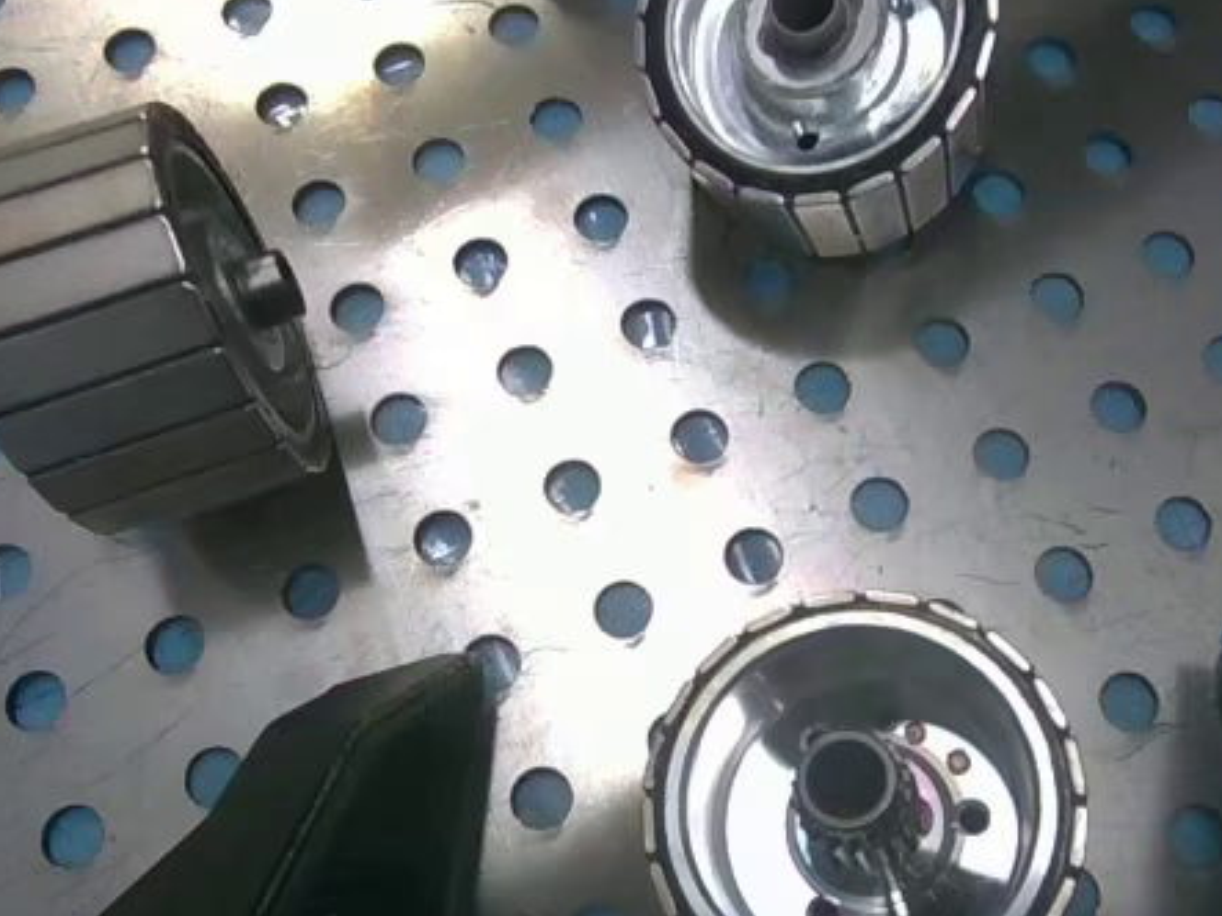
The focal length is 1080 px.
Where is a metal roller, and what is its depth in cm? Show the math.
Position in the image: (111, 304)
Opposite edges: (62, 132), (177, 516)
Apparent size = √((177 - 62)² + (516 - 132)²) = 401 px
Real size ≈ 3.4 cm
Depth = focal length · real size / apparent size = 1080 · 3.4 / 401 = 9.2 cm
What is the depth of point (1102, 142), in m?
0.123
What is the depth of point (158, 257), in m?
0.087
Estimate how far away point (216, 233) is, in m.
0.098
